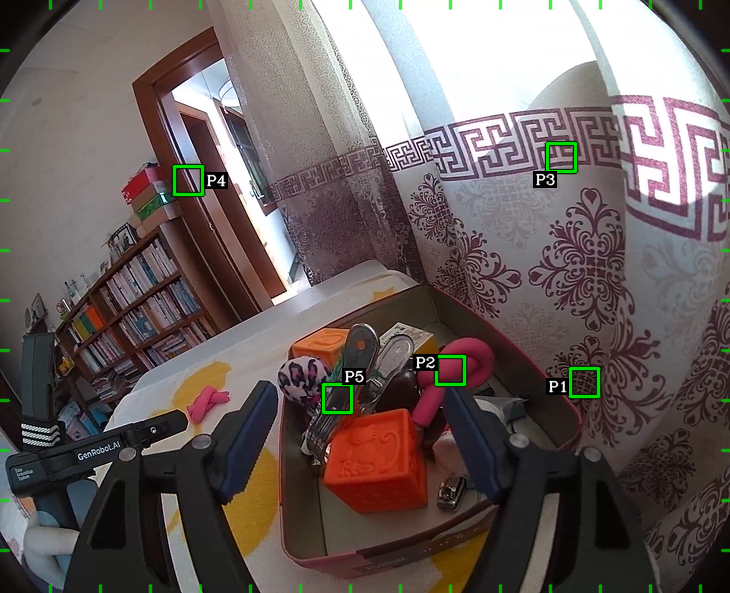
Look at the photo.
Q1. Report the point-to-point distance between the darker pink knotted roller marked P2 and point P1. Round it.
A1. 9 inches

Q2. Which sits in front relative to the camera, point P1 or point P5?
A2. Point P5

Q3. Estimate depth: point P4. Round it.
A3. 46 inches

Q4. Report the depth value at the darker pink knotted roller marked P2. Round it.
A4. 7 inches

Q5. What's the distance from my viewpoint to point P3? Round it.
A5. 6 inches

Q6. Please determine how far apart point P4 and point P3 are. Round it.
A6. 63 inches

